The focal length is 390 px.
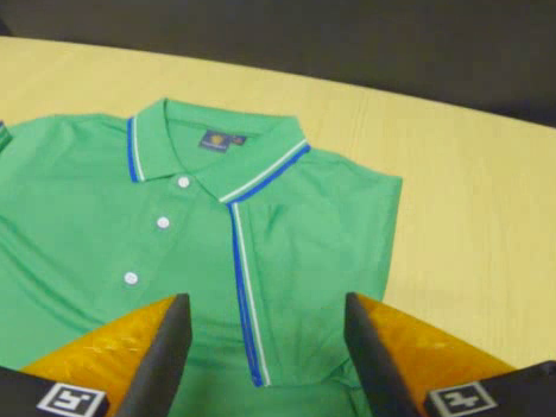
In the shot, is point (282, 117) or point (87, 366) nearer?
point (87, 366)

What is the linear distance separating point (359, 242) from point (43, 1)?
1.928 ft

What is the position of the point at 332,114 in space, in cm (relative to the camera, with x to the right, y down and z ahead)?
(6.0, -11.5, 40.2)

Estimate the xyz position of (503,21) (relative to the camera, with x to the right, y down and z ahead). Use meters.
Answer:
(0.255, -0.217, 0.318)

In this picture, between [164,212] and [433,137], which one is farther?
[433,137]

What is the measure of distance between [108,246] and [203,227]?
73 mm

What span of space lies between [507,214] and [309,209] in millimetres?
187

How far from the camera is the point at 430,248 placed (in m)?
0.280

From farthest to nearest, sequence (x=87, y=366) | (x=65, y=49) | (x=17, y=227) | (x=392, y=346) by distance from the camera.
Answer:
(x=65, y=49) > (x=17, y=227) > (x=392, y=346) > (x=87, y=366)

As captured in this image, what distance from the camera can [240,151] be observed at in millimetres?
344

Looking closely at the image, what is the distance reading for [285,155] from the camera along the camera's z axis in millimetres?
345

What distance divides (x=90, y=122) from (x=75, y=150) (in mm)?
51

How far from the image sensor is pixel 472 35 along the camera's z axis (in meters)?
0.346

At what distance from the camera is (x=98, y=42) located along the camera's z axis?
47.7 centimetres

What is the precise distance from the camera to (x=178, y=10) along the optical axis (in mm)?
407

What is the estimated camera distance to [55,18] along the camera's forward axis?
44.9 cm

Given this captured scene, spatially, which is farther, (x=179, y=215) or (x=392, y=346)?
(x=179, y=215)

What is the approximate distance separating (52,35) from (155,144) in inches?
14.96

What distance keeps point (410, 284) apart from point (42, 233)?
0.896 feet

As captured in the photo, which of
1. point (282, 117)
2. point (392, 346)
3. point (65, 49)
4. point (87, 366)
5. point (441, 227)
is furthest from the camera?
point (65, 49)

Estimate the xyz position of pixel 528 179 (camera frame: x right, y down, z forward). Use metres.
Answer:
(0.264, -0.020, 0.340)

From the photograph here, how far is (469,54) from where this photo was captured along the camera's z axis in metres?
0.368

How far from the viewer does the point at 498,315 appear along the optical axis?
23.6 cm
